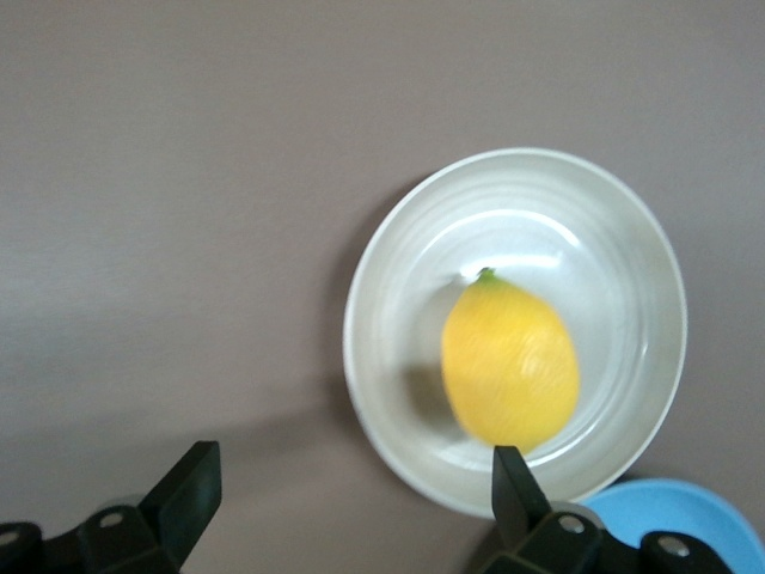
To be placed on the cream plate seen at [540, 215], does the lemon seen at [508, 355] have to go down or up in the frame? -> up
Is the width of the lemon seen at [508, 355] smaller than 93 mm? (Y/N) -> Y
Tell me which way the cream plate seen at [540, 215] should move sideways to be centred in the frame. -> left
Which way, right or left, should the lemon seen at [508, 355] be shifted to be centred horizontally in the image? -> left
